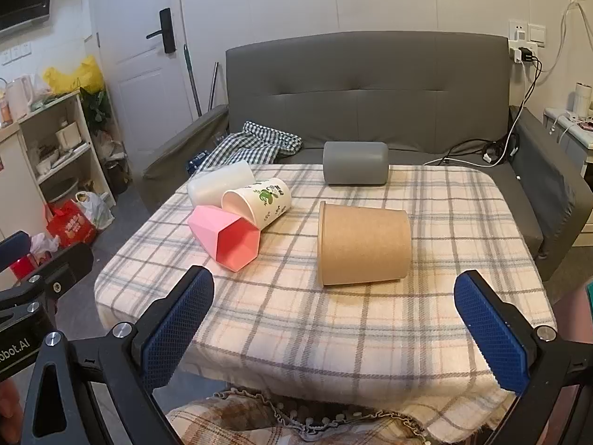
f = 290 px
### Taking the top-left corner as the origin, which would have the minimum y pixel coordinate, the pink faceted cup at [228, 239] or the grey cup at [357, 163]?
the grey cup

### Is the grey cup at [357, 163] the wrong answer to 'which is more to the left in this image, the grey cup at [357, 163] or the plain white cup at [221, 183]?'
yes

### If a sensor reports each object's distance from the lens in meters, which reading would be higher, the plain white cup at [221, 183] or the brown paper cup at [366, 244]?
the plain white cup

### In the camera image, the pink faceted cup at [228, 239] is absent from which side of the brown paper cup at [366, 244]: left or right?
right

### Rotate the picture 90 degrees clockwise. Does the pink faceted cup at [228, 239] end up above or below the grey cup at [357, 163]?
above

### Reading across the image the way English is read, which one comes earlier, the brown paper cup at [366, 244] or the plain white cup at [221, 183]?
the plain white cup

